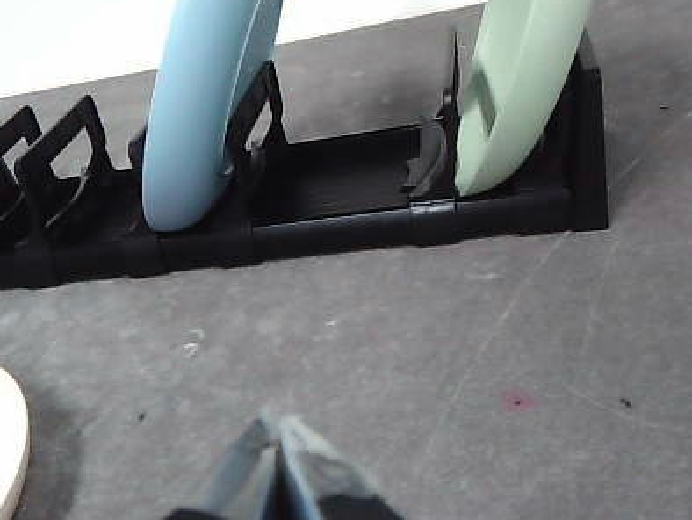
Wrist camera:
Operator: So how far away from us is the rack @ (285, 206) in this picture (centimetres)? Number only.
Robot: 47.1
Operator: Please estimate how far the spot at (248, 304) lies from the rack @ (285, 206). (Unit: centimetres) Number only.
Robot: 9.3
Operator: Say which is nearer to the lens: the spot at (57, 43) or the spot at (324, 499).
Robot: spot at (324, 499)
